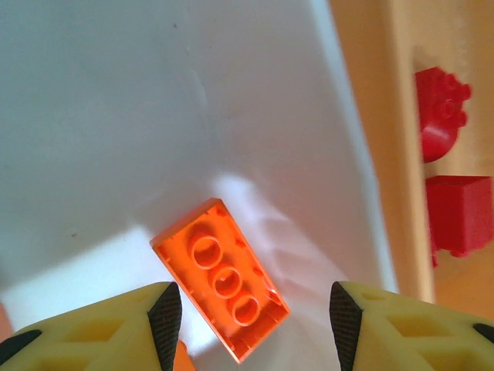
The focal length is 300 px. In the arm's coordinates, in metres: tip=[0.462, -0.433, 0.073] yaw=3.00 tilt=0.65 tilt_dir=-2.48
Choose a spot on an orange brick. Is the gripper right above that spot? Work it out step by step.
Orange brick: at (222, 279)
Where the gripper would land: (219, 271)
Gap right in the picture ≈ 0.003 m
Gap up in the picture ≈ -0.005 m
Picture right, in the arm's axes = (cos(yaw), sin(yaw)) = (cos(3.00), sin(3.00)) = (-0.990, 0.141)
Picture up, in the arm's axes = (-sin(yaw), cos(yaw)) = (-0.141, -0.990)
Move = gap right × picture right + gap up × picture up = 0.003 × (-0.990, 0.141) + (-0.005) × (-0.141, -0.990) = (-0.002, 0.005) m
Target = tip + move = (0.462, -0.433) + (-0.002, 0.005) = (0.460, -0.428) m
Distance to move = √((-0.002)² + 0.005²) = 0.005 m
Lined up (within 0.02 m)? 0.005 < 0.02, so yes
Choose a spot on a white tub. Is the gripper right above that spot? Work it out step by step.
White tub: at (116, 117)
Where the gripper would land: (219, 271)
Gap right in the picture ≈ -0.037 m
Gap up in the picture ≈ 0.060 m
Picture right, in the arm's axes = (cos(yaw), sin(yaw)) = (cos(3.00), sin(3.00)) = (-0.990, 0.141)
Picture up, in the arm's axes = (-sin(yaw), cos(yaw)) = (-0.141, -0.990)
Move = gap right × picture right + gap up × picture up = -0.037 × (-0.990, 0.141) + 0.060 × (-0.141, -0.990) = (0.028, -0.065) m
Target = tip + move = (0.462, -0.433) + (0.028, -0.065) = (0.490, -0.498) m
Distance to move = √(0.028² + (-0.065)²) = 0.071 m
Lined up (within 0.02 m)? 0.071 ≥ 0.02, so no
